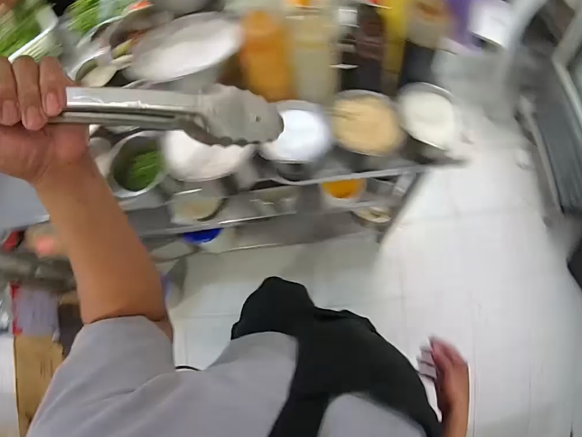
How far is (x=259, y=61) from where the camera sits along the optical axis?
1.668 ft

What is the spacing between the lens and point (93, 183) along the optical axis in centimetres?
25.7

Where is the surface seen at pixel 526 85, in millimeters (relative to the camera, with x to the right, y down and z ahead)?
(1094, -594, 1281)

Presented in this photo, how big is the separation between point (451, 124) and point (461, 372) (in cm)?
41.3

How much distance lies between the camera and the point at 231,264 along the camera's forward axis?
147.2 centimetres

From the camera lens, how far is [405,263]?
4.475 feet

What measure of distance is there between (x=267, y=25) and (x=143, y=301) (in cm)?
42.1

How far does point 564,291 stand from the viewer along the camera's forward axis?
1201 mm

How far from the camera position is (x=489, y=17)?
3.771ft

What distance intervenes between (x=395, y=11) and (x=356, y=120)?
0.690 ft

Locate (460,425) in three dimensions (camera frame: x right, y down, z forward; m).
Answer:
(0.277, 0.307, 0.439)

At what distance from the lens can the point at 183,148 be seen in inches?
20.99

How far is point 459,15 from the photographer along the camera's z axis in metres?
0.483

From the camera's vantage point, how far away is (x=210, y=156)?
1.733 ft

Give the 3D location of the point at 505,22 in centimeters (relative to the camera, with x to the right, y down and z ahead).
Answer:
(91.7, -79.0, 110.5)

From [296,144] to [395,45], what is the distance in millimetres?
244
